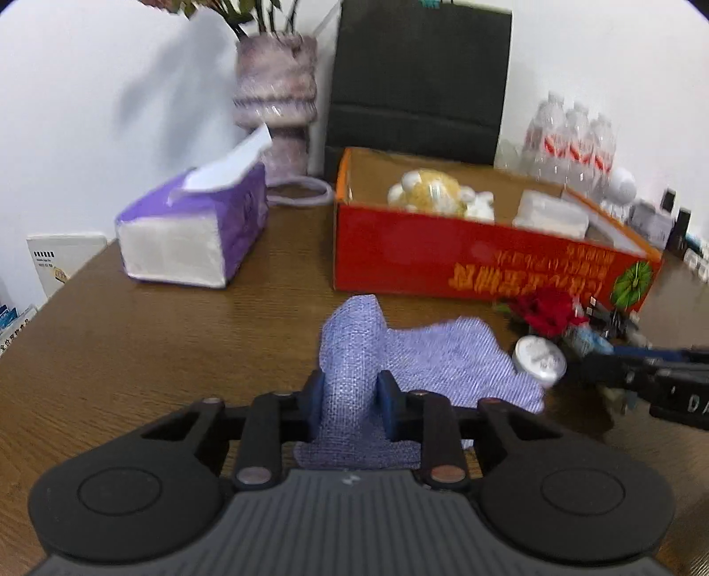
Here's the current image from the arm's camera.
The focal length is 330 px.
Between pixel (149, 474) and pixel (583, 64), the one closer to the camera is pixel (149, 474).
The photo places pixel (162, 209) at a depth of 21 cm.
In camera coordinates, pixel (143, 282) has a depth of 25 cm.
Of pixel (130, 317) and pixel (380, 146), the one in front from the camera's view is pixel (130, 317).
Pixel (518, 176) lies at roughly 39 cm from the camera.
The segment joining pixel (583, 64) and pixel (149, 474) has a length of 77 cm.
